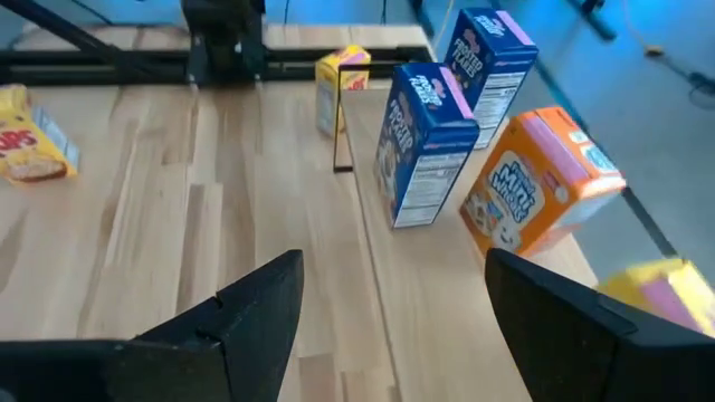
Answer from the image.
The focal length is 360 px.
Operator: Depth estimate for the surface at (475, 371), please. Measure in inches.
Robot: 10 in
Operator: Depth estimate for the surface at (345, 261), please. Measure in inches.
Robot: 18 in
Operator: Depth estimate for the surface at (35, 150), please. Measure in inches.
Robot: 17 in
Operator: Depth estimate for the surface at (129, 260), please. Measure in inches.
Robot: 17 in
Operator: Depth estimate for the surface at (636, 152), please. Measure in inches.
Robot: 76 in
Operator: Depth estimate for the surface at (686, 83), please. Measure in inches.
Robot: 92 in
